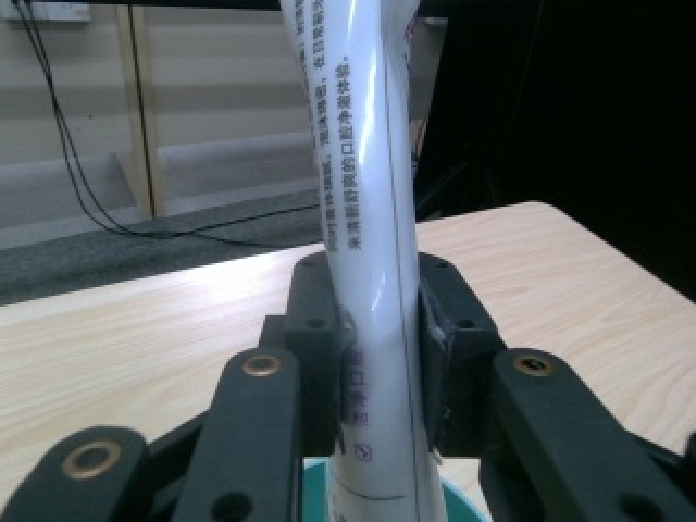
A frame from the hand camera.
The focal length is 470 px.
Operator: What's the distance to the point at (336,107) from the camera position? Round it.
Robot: 3 inches
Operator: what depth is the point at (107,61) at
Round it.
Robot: 46 inches
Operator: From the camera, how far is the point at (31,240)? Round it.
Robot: 53 inches
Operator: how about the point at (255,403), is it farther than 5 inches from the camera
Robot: No
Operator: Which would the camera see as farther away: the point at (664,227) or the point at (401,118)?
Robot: The point at (664,227)
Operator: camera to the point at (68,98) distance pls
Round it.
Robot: 46 inches
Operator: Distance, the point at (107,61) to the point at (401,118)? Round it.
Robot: 52 inches
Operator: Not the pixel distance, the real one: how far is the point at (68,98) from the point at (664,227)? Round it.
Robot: 56 inches
